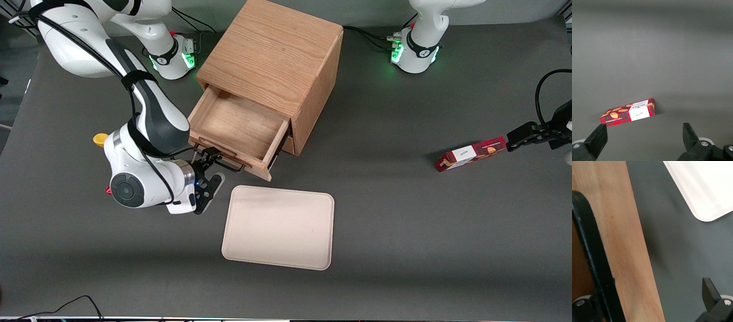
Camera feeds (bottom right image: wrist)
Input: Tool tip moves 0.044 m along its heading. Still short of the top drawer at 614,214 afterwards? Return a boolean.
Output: false
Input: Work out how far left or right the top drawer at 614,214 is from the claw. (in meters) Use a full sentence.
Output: Seen from the wrist camera, the top drawer at 614,214 is offset from the fingertips by 0.051 m left.
